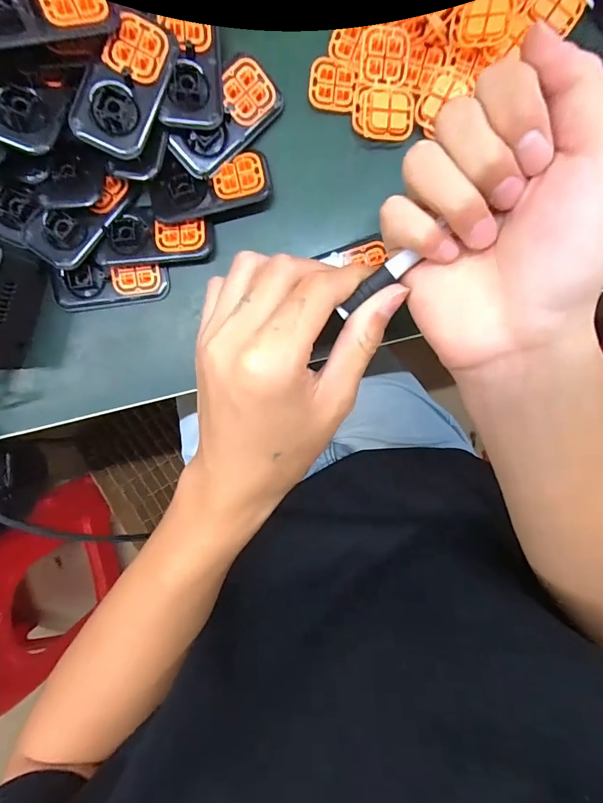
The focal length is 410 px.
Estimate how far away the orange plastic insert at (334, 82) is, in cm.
25.4
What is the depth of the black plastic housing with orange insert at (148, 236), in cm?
26.1
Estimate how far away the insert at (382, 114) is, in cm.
24.9
